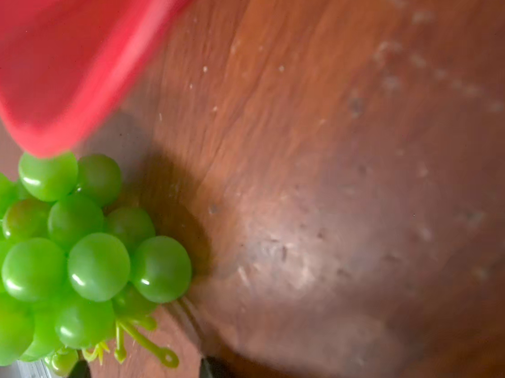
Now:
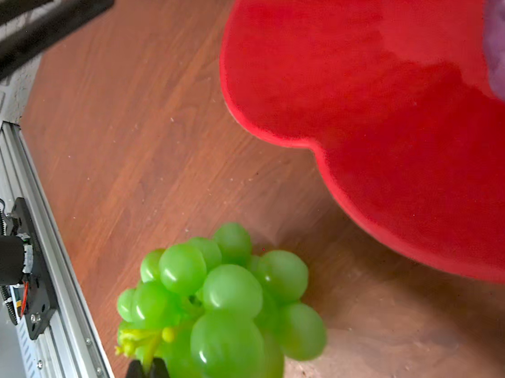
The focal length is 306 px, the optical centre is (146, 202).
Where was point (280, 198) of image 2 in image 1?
[104, 125]
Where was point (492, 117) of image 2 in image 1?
out of view
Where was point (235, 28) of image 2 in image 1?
out of view
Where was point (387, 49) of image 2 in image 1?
out of view
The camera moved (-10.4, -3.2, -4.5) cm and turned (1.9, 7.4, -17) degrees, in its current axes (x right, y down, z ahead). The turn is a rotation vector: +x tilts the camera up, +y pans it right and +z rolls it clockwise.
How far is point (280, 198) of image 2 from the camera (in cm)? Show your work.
Match in image 1: (104, 125)
Lens distortion: small
With the camera's turn undone = (104, 125) rotated by (-1.9, -7.4, 17) degrees = (87, 119)
Parallax in x = 87 - 280 = -193 px
Pixels from centre = 87 - 146 = -59 px
Depth = (focal length * move right - pixels from centre * move ahead) / parallax = (306 * (-10.4) - (-59) * (-4.5)) / (-193) = (-3182.4 - 265.5) / (-193) = -3447.9 / (-193) = 17.9 cm
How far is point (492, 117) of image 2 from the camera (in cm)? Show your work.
Match in image 1: out of view, so can't triangulate
Depth by eye ≈ 11.3 cm
